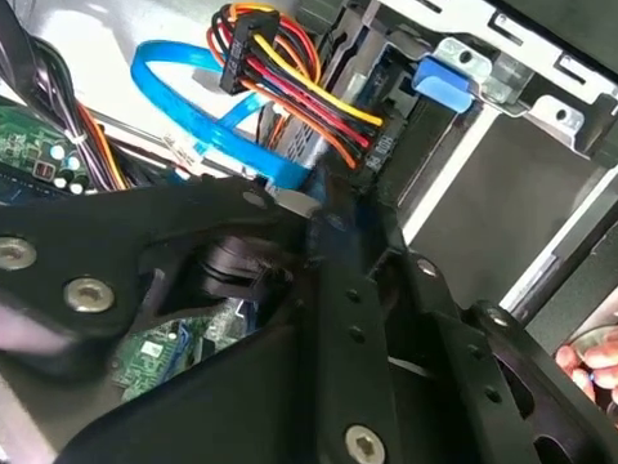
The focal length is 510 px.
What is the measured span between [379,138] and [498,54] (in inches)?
1.57

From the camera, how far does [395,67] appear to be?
14.8 centimetres

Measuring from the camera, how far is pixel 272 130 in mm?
241

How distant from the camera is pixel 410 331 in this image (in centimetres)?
10.9

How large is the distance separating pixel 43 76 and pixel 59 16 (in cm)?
8.3

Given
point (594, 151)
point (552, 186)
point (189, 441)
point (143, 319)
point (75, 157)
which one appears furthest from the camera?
point (75, 157)

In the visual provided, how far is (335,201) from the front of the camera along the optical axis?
132 mm

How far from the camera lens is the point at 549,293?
16.5 centimetres

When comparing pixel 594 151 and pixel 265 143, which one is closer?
pixel 594 151

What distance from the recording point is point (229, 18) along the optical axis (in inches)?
6.05

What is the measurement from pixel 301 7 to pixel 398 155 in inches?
2.22

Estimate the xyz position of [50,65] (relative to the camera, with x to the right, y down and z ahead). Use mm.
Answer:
(-109, -70, 213)

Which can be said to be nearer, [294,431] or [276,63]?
[294,431]

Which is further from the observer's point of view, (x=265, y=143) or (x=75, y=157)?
(x=75, y=157)

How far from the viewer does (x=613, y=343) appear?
0.38m

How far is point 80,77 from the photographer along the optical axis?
28.6cm

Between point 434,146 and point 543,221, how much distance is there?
2.06 inches

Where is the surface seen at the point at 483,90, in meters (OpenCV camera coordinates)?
(0.051, -0.041, 0.146)

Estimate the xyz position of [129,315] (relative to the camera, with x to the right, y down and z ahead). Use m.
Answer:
(-0.025, 0.012, 0.072)

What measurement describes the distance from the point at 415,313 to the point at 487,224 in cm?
13.4

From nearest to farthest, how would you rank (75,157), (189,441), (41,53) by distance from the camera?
(189,441) < (41,53) < (75,157)

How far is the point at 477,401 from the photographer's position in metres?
0.08

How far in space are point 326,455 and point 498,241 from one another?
16.8cm
